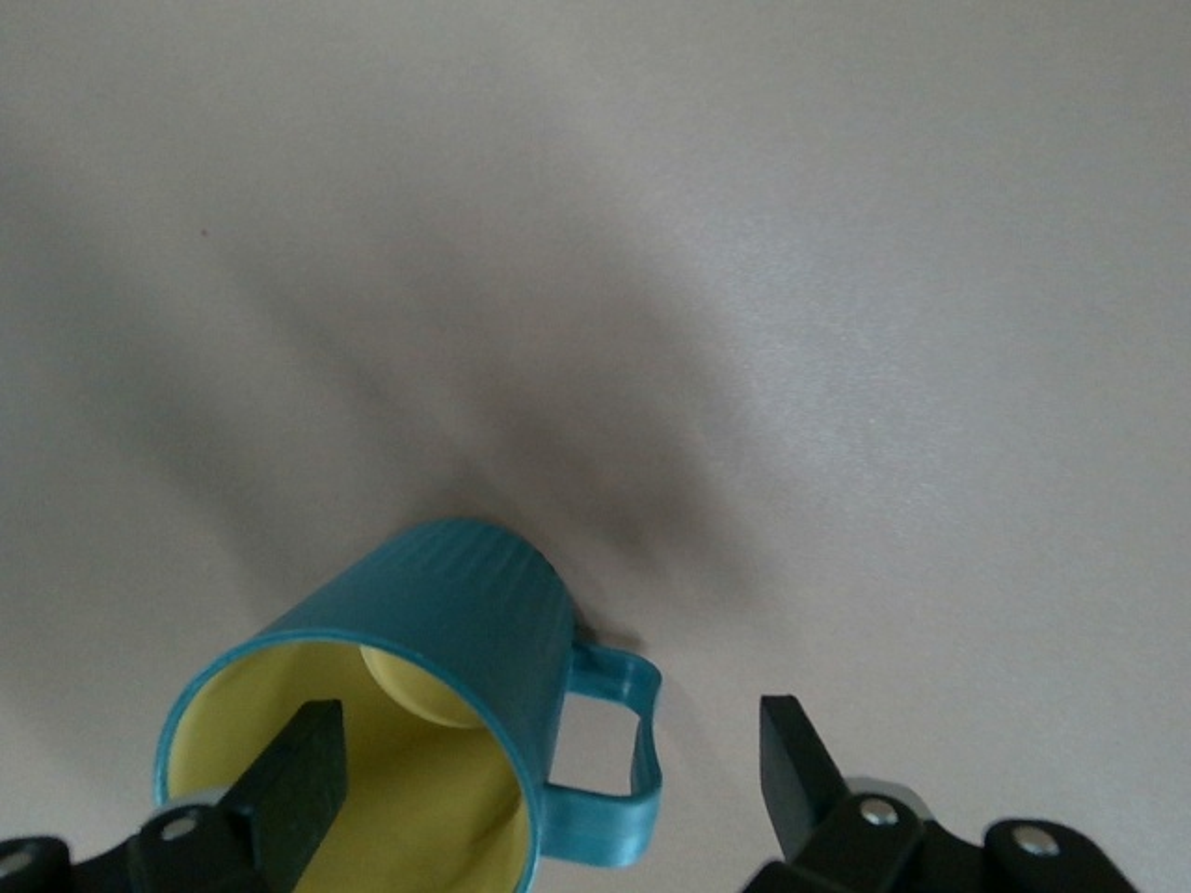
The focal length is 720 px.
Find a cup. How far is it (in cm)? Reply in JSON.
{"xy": [443, 646], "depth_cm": 15.5}
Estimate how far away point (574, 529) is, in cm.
22.8
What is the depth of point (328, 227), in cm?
21.8
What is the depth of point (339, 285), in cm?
22.0
